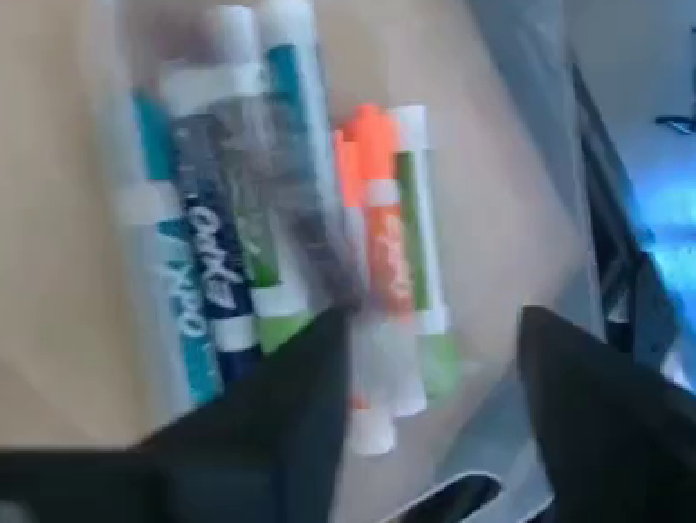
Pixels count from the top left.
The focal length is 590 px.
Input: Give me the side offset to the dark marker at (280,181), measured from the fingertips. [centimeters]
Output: Left 4.2 cm.
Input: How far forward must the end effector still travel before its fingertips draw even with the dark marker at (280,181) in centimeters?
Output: Approximately 7.5 cm.
